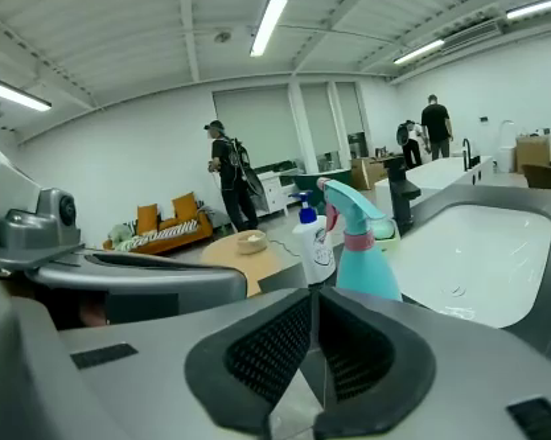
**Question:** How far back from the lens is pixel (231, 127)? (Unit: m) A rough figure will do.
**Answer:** 3.46 meters

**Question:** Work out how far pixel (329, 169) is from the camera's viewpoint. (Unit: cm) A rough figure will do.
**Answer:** 419 centimeters

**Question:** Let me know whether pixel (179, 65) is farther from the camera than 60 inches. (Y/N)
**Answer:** Y

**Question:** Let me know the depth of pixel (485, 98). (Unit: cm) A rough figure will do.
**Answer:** 199 centimeters

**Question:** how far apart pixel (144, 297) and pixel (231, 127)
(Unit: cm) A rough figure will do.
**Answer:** 386 centimeters

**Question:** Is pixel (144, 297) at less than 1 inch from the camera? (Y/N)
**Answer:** N

